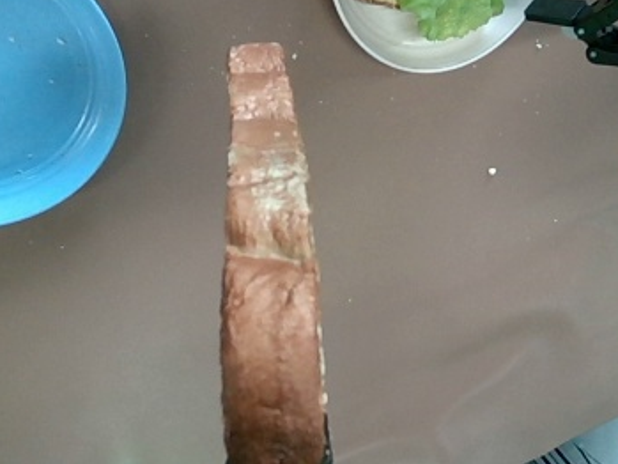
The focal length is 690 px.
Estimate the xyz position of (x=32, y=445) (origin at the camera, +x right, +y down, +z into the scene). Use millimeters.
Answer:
(-242, 187, 618)

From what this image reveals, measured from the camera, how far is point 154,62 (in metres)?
0.476

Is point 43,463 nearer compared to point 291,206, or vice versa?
point 291,206

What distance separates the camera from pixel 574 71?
2.042ft

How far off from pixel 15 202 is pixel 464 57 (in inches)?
14.10

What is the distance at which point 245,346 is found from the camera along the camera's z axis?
4.69 inches

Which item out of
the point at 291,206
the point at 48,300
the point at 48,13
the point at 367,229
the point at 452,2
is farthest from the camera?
the point at 367,229

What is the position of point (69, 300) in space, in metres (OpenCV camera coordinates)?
(-0.189, 0.054, 0.553)

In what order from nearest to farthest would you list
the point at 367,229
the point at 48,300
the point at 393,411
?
the point at 48,300
the point at 367,229
the point at 393,411

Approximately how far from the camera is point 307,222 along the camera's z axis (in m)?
0.131

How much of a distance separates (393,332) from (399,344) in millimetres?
23

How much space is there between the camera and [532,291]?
0.770 meters

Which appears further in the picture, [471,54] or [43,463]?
[43,463]

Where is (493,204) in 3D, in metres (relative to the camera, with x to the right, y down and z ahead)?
(0.183, -0.027, 0.674)

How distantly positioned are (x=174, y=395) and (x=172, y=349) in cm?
5.7

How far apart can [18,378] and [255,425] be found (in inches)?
20.25

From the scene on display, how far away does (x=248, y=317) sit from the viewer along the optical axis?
120 mm

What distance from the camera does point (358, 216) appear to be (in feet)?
2.031

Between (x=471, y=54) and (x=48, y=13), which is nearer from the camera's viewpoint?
(x=48, y=13)

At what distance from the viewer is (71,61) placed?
1.463 ft

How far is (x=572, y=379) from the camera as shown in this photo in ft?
2.960

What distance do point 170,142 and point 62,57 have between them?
0.331ft

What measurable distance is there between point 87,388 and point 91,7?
0.336 meters
